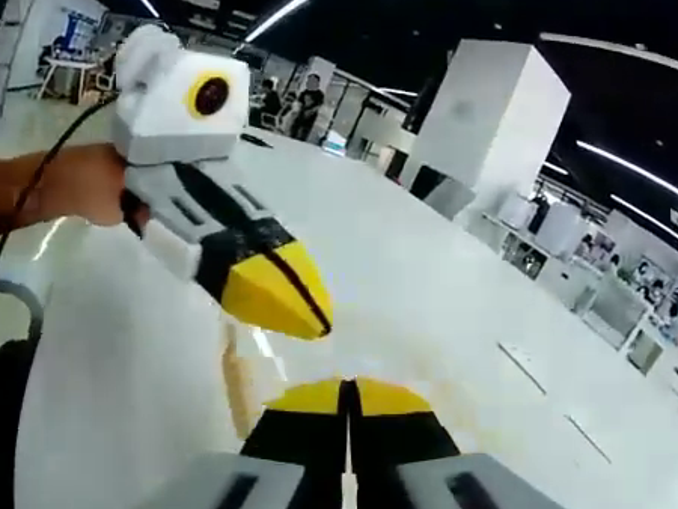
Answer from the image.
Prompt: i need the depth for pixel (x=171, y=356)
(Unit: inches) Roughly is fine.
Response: ~9 inches.

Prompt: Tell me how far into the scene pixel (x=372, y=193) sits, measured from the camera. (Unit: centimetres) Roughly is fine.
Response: ~120 centimetres.

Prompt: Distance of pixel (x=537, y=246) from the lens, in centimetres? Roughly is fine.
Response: ~225 centimetres.

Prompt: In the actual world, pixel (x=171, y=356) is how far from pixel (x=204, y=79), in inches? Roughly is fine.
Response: ~8 inches.

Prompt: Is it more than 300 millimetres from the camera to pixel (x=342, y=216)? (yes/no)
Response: Yes.

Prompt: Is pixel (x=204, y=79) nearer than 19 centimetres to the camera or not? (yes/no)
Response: Yes.

